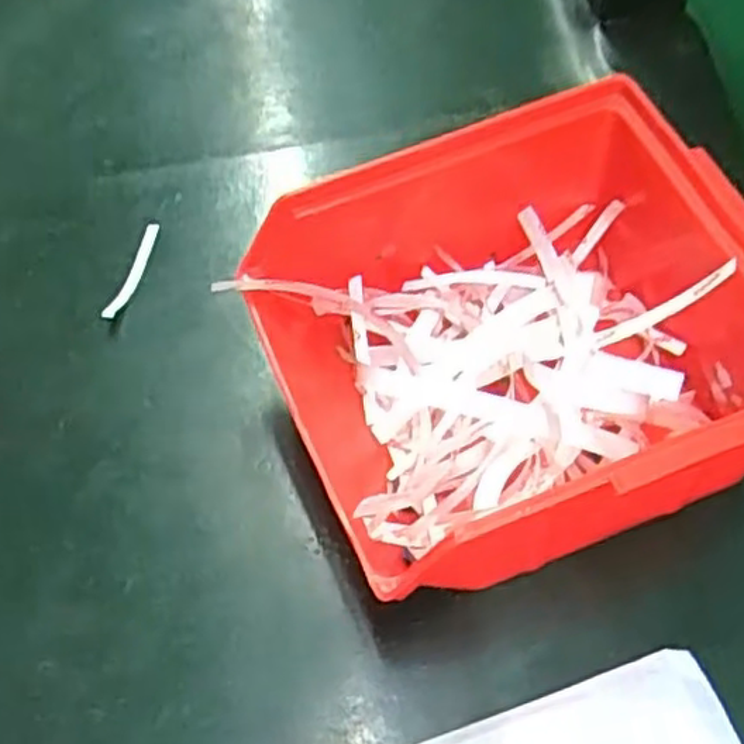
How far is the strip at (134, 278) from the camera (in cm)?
32.5
